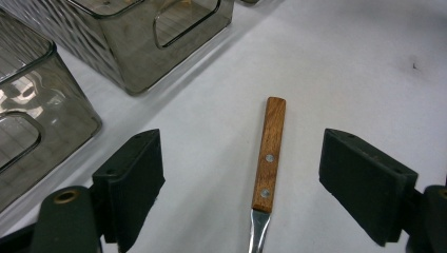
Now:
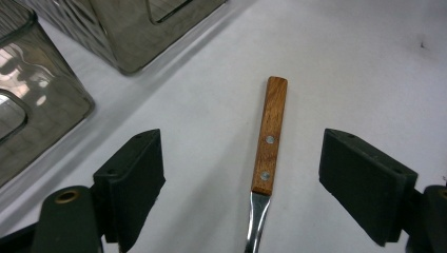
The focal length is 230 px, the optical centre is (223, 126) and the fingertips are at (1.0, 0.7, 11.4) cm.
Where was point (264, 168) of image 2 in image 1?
[264, 186]
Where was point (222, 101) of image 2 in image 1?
[224, 120]
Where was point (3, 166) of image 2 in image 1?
[14, 183]
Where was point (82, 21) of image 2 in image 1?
[94, 46]
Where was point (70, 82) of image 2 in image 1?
[80, 103]
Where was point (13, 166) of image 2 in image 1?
[23, 183]
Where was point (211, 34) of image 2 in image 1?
[213, 56]
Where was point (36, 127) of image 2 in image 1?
[47, 145]
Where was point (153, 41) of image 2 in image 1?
[158, 64]
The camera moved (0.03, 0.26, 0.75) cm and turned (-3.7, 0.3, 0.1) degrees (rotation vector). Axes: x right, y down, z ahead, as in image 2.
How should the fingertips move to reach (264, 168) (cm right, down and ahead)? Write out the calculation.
Same point in image 1: (264, 186)
Lens distortion: small
With the camera's turn undone = (264, 186) rotated by (3.7, -0.3, -0.1) degrees = (262, 170)
Shift in x = 262 - 264 = -2 px, too small to triangulate
Estimated depth ≈ 15.0 cm
Right of the camera = (x - centre x) · depth / focal length = (264 - 223) · 15.0 / 230 = 2.7 cm
Down from the camera = (y - centre y) · depth / focal length = (168 - 126) · 15.0 / 230 = 2.7 cm
From the fingertips = (right, down, depth) - fingertips = (2.7, 2.7, 15.0) - (1.0, 0.7, 11.4) = (1.7, 2.0, 3.6) cm
Would closing now pinch that exact spot? no
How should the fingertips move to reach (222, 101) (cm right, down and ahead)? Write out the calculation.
Same point in image 1: (224, 120)
Lens distortion: small
With the camera's turn undone = (224, 120) rotated by (3.7, -0.3, -0.1) degrees = (223, 105)
Shift in y = 105 - 101 = 4 px, too small to triangulate
Estimated depth ≈ 18.6 cm
Right of the camera = (x - centre x) · depth / focal length = (222 - 223) · 18.6 / 230 = -0.1 cm
Down from the camera = (y - centre y) · depth / focal length = (101 - 126) · 18.6 / 230 = -2.0 cm
From the fingertips = (right, down, depth) - fingertips = (-0.1, -2.0, 18.6) - (1.0, 0.7, 11.4) = (-1.1, -2.7, 7.2) cm
Would closing now pinch that exact spot? no
